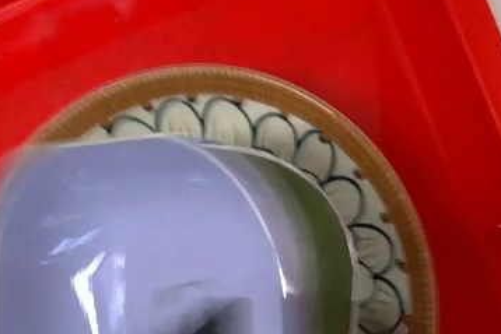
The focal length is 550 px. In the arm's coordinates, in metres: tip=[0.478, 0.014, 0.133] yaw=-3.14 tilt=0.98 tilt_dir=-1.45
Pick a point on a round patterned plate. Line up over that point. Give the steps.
Round patterned plate: pixel (382, 253)
Where the gripper would land: (347, 305)
Offset right in the picture ≈ 0.018 m
Offset up in the picture ≈ 0.021 m
Picture right, in the arm's axes = (cos(yaw), sin(yaw)) = (cos(-3.14), sin(-3.14)) = (-1.000, -0.002)
Picture up, in the arm's axes = (-sin(yaw), cos(yaw)) = (0.002, -1.000)
Move = offset right × picture right + offset up × picture up = 0.018 × (-1.000, -0.002) + 0.021 × (0.002, -1.000) = (-0.018, -0.021) m
Goal = tip + move = (0.478, 0.014) + (-0.018, -0.021) = (0.460, -0.007) m
Distance to move = √((-0.018)² + (-0.021)²) = 0.028 m
Lined up already (within 0.02 m)? 0.028 ≥ 0.02, so no
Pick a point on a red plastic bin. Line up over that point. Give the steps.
Red plastic bin: pixel (207, 9)
Where the gripper would land: (347, 305)
Offset right in the picture ≈ -0.068 m
Offset up in the picture ≈ 0.146 m
Picture right, in the arm's axes = (cos(yaw), sin(yaw)) = (cos(-3.14), sin(-3.14)) = (-1.000, -0.002)
Picture up, in the arm's axes = (-sin(yaw), cos(yaw)) = (0.002, -1.000)
Move = offset right × picture right + offset up × picture up = -0.068 × (-1.000, -0.002) + 0.146 × (0.002, -1.000) = (0.068, -0.146) m
Goal = tip + move = (0.478, 0.014) + (0.068, -0.146) = (0.546, -0.132) m
Distance to move = √(0.068² + (-0.146)²) = 0.161 m
Lined up already (within 0.02 m)? 0.161 ≥ 0.02, so no
